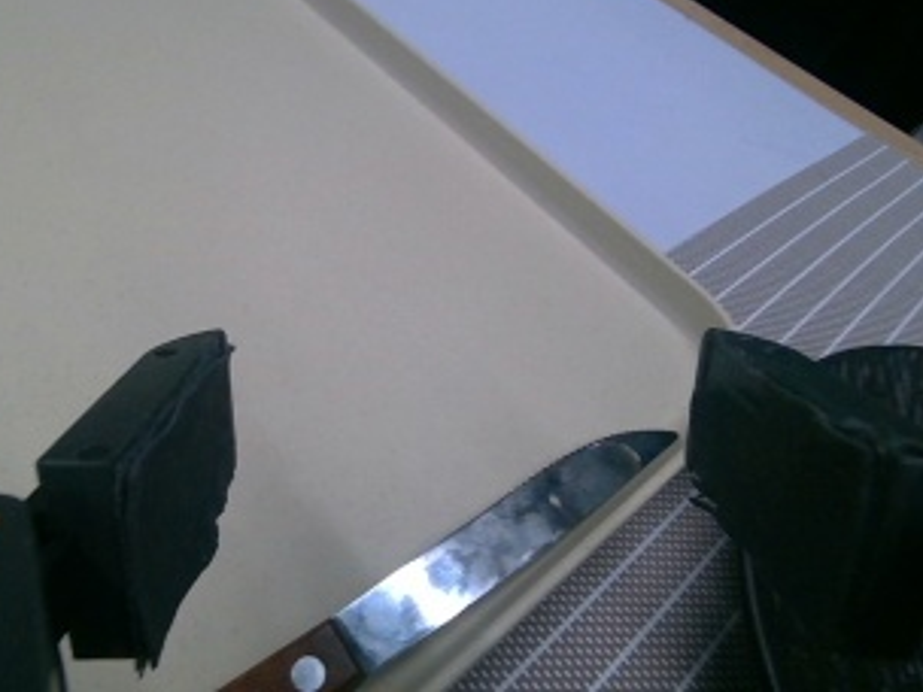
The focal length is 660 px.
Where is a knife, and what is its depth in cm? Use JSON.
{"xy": [441, 581], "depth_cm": 13.9}
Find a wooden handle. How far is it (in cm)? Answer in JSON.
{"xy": [292, 663], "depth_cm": 11.7}
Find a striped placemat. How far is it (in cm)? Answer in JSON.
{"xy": [860, 259], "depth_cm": 27.6}
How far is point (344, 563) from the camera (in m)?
0.14
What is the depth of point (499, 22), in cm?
33.8
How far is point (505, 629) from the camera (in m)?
0.13
